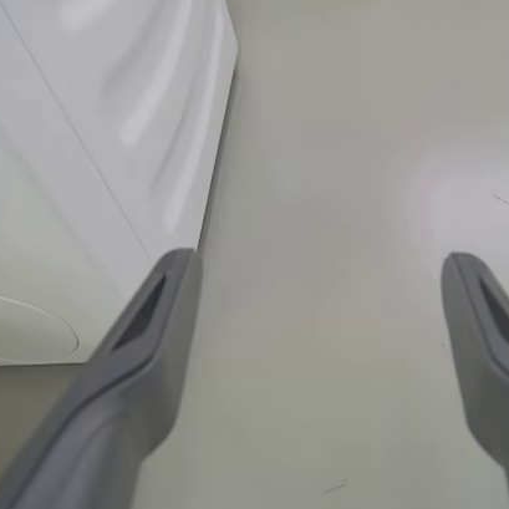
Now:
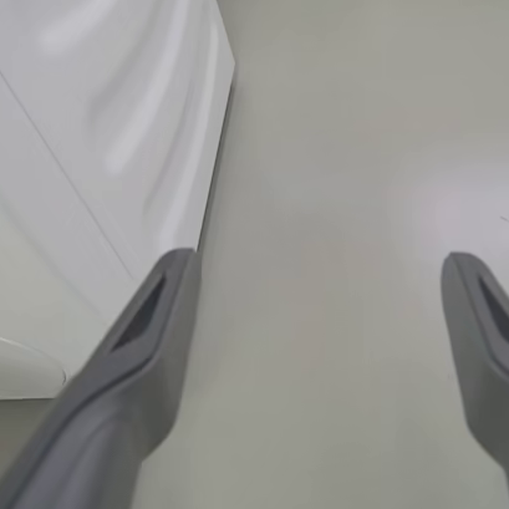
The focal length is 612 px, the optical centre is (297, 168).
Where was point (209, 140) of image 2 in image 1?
[214, 120]
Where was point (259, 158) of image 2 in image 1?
[262, 139]
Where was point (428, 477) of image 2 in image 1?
[422, 436]
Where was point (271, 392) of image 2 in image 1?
[274, 359]
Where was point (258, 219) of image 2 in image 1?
[261, 197]
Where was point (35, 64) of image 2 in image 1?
[55, 40]
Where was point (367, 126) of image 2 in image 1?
[367, 109]
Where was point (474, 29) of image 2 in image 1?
[472, 16]
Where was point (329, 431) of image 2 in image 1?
[328, 394]
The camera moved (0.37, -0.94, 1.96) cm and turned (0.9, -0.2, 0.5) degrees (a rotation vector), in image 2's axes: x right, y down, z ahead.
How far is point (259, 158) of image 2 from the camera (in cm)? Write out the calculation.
Same point in image 1: (262, 139)
Lens distortion: small
With the camera's turn undone = (262, 139) rotated by (-0.9, 0.2, -0.5) degrees = (264, 149)
Shift in y = 149 - 158 = -9 px, too small to triangulate
Estimated depth ~ 59.3 cm
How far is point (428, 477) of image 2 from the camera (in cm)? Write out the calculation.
Same point in image 1: (422, 436)
Lens distortion: small
With the camera's turn undone = (422, 436) rotated by (-0.9, 0.2, -0.5) degrees = (428, 447)
Shift in y = 447 - 477 = -30 px
Pixels from centre = 447 - 168 = 279 px
Depth = (focal length * move down - pixels from centre * move ahead) / shift = (612 * (-0.94) - 279 * 1.96) / (-30) = (-575.28 - 546.84) / (-30) = -1122.12 / (-30) = 37.4 cm
